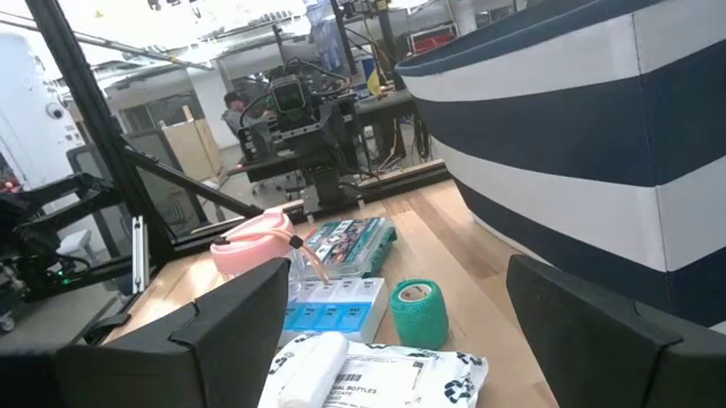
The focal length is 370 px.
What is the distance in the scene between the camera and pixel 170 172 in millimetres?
685

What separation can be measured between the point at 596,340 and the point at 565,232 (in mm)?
239

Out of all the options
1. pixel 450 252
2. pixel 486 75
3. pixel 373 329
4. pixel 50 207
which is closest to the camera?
pixel 486 75

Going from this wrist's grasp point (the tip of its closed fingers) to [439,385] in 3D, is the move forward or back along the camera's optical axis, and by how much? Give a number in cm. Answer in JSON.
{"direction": "forward", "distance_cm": 13.5}

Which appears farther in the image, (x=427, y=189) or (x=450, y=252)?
(x=427, y=189)

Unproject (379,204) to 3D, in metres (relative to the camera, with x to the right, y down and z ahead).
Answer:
(0.031, -0.004, 0.747)

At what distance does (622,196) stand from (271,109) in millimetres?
496

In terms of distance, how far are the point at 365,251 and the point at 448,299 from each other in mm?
121

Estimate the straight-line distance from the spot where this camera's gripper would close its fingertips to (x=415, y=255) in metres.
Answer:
0.409

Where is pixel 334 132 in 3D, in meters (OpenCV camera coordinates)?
(-0.046, -0.116, 0.573)

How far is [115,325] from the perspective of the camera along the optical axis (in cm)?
53.7

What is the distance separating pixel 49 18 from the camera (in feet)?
1.898

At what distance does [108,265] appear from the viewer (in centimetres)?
77.1

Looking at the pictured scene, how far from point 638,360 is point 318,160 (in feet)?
2.194

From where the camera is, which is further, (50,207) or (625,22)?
(50,207)

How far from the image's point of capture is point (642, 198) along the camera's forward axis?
8.42 inches

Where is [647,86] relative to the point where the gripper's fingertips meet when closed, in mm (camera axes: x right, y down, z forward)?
(129, -77, 70)

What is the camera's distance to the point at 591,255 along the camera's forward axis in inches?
10.63

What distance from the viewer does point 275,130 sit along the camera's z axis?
582mm

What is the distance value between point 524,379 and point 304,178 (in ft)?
1.876

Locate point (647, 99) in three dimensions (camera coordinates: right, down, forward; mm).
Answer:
(142, -54, 183)

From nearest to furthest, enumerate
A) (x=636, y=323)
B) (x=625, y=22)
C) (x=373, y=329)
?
(x=636, y=323) → (x=625, y=22) → (x=373, y=329)

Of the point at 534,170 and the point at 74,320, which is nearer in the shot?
the point at 534,170

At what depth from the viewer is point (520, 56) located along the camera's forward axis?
22.3cm

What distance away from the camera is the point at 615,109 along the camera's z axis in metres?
0.194

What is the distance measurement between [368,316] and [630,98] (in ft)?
0.903

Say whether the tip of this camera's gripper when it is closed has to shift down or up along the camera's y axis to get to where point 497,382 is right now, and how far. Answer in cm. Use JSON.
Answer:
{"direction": "down", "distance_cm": 12.0}
